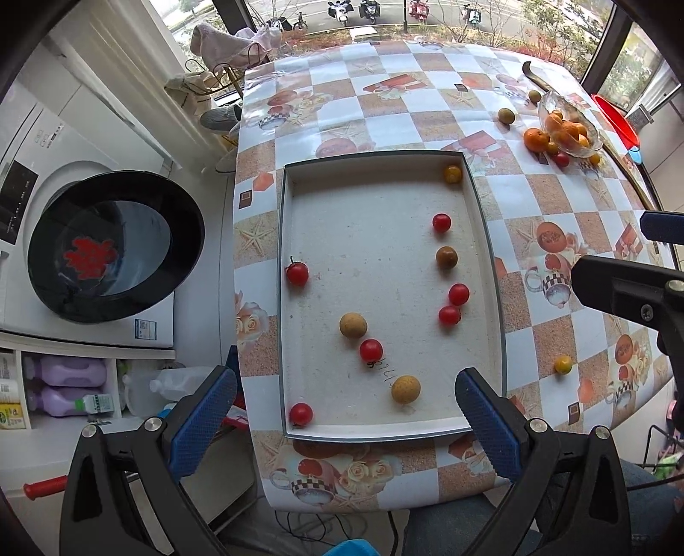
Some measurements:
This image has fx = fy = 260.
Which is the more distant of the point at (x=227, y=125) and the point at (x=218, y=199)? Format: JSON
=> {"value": "point at (x=218, y=199)"}
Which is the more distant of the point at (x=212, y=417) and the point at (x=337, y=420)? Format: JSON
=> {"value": "point at (x=337, y=420)"}
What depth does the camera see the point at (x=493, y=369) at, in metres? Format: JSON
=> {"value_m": 0.225}
